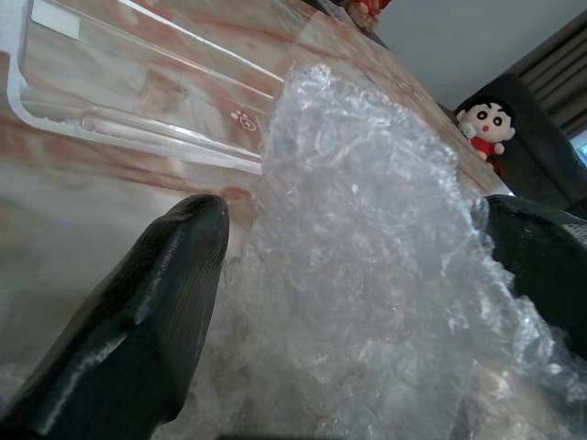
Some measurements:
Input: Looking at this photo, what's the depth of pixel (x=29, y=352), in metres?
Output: approximately 0.088 metres
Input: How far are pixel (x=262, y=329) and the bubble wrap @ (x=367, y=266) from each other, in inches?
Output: approximately 1.4 inches
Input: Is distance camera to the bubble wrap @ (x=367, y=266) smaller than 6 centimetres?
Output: nope
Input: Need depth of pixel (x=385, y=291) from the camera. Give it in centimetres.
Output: approximately 8.1 centimetres
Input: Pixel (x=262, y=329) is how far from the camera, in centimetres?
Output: approximately 10.1 centimetres
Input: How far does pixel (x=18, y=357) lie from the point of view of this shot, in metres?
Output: approximately 0.087 metres
